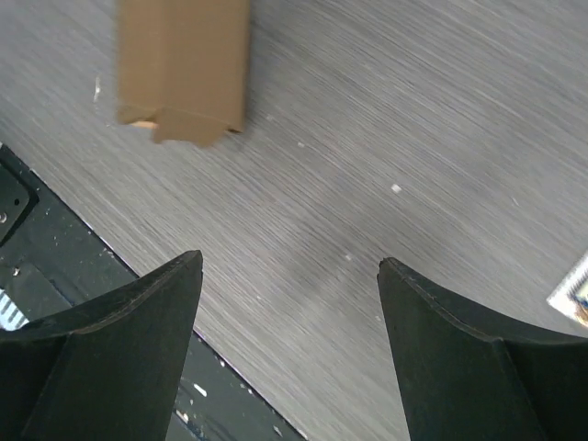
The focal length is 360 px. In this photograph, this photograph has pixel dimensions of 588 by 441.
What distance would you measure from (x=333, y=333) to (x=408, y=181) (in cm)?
12.6

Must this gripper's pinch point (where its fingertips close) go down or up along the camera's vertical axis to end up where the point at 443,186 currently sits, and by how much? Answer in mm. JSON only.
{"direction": "up", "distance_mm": 43}

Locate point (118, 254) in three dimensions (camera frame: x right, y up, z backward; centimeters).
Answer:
(-15.5, -3.0, -31.3)

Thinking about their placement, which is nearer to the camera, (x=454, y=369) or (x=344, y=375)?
(x=454, y=369)

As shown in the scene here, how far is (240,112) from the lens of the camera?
10.35 inches

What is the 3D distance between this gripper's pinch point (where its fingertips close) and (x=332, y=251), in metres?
0.128

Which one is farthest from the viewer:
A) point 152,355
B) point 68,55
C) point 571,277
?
point 68,55

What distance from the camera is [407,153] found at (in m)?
0.265

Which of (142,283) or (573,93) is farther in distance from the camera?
(573,93)

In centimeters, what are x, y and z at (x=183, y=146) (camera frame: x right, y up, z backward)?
(-9.5, 6.2, -30.4)

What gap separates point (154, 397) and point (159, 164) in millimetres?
240

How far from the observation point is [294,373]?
0.276m

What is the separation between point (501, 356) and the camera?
6.2 centimetres

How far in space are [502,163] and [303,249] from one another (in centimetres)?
15.5

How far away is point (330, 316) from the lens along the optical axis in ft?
0.893

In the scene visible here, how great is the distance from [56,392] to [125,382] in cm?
2.6

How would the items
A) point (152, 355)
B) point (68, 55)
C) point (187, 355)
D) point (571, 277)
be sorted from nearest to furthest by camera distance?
1. point (152, 355)
2. point (571, 277)
3. point (187, 355)
4. point (68, 55)

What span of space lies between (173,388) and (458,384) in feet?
0.292

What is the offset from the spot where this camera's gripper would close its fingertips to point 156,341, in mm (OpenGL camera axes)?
(-37, -17, 46)

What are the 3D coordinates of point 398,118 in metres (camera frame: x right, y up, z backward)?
(0.077, 0.076, -0.268)

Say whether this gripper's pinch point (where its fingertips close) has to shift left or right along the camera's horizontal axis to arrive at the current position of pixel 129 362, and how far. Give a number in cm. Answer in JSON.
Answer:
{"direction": "left", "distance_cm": 3.8}

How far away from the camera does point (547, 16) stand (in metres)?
0.249

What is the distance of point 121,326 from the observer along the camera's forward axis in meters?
0.083

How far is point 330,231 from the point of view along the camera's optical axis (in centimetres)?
27.5

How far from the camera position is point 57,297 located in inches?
12.62

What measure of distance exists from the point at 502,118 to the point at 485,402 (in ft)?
0.787

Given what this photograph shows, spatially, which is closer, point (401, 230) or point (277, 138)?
point (401, 230)
